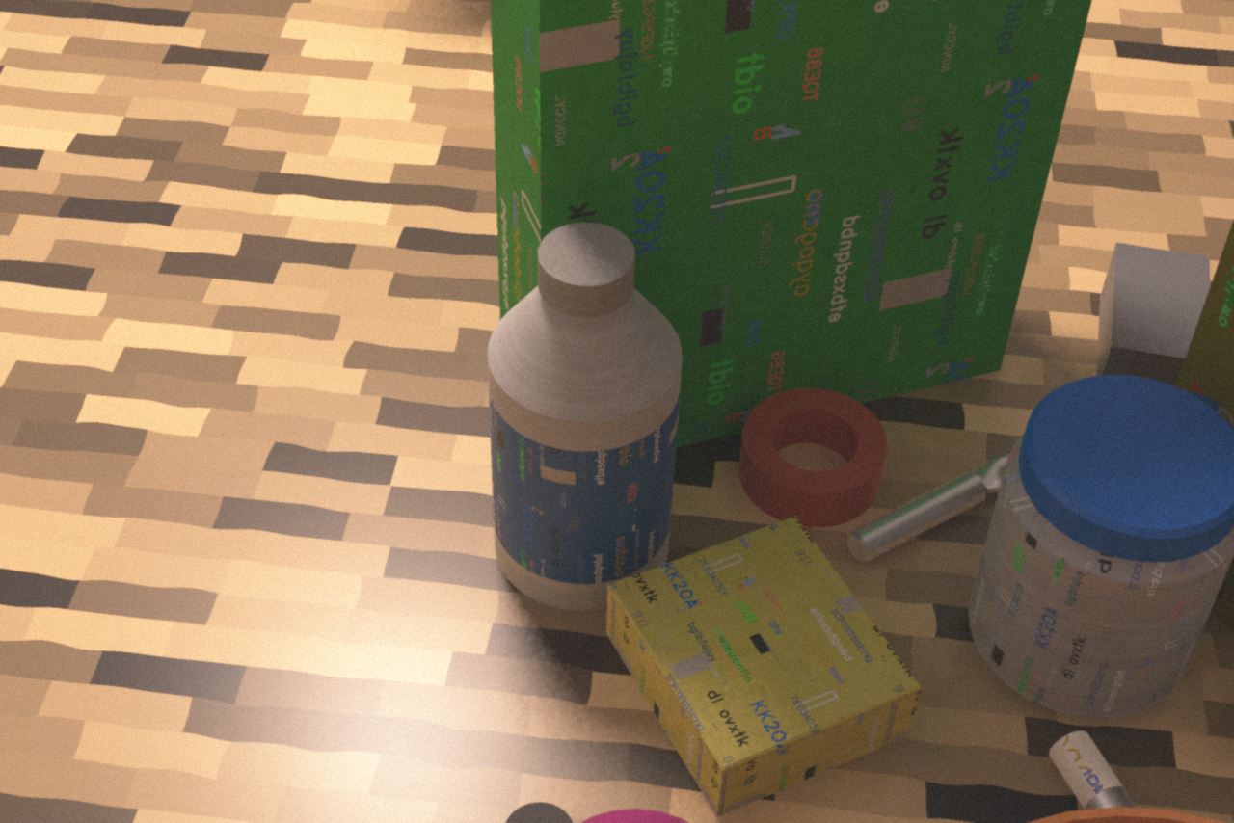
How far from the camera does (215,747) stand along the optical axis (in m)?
0.589

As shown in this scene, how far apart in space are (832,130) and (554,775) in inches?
9.10

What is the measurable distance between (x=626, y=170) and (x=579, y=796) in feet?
0.664

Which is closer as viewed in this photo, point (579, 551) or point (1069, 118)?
point (579, 551)

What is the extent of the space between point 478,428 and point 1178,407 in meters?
0.261

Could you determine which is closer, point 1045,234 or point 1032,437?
point 1032,437

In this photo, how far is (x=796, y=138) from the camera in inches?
23.46

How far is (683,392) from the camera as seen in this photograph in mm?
666

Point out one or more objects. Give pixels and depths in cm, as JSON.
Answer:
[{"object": "bottle", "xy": [582, 423], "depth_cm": 56.4}, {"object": "box", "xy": [760, 663], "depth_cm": 58.3}]

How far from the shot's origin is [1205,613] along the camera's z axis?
1.895 ft

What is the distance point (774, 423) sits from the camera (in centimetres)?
67.2

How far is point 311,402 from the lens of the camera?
700 mm

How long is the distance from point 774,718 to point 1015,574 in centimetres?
9.0

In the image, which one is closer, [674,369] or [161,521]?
[674,369]

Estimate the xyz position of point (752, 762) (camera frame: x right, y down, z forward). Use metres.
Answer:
(0.042, 0.109, 0.561)

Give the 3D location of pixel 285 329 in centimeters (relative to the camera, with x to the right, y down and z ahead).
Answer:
(-13.4, -3.3, 72.8)

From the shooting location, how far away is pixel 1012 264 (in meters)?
0.678

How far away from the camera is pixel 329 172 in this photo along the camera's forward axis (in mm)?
799
